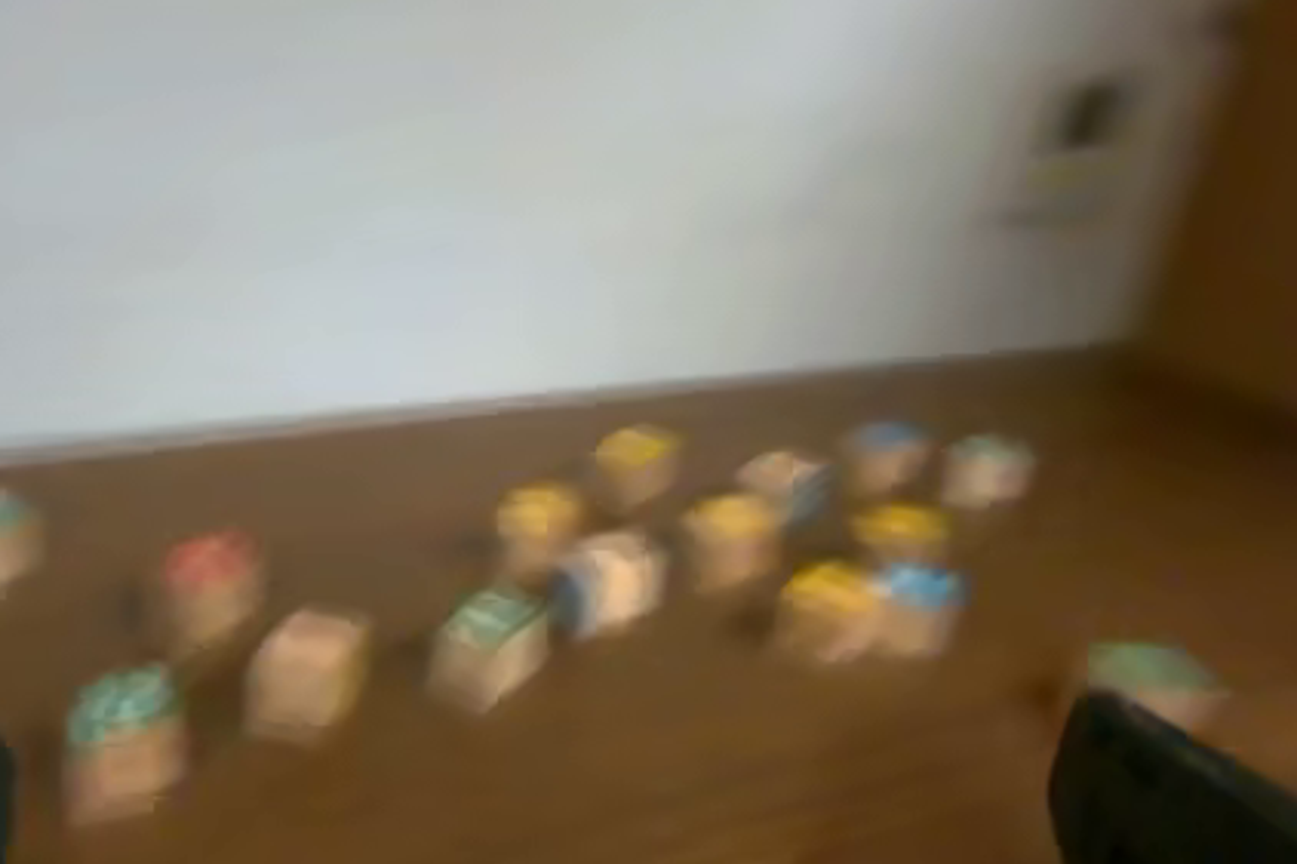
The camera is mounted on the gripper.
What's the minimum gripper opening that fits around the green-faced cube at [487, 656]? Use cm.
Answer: 5.7
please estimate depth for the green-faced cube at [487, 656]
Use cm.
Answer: 41.6
